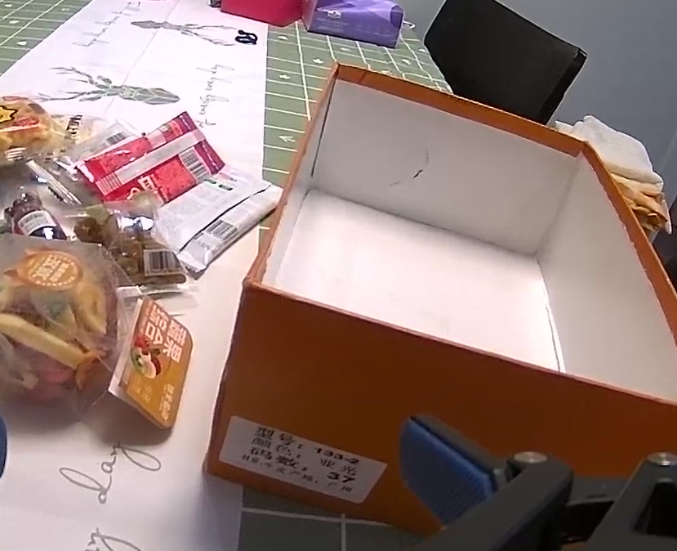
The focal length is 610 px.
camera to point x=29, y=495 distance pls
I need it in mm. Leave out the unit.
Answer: 236
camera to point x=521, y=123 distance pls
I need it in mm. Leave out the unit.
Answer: 457
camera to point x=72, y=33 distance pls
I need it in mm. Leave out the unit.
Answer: 725
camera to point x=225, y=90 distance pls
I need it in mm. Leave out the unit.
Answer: 661
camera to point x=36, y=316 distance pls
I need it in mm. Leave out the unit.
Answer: 253
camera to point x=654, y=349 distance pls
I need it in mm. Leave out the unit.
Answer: 297
